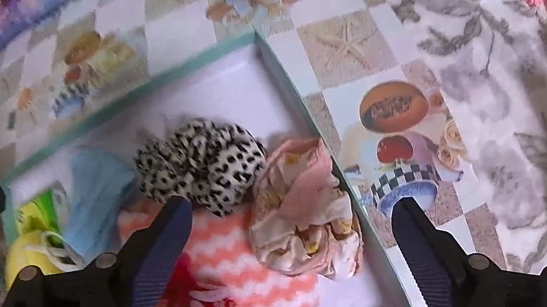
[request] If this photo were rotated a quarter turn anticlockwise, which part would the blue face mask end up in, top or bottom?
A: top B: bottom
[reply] B
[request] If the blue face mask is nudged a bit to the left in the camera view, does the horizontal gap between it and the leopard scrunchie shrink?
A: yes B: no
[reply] B
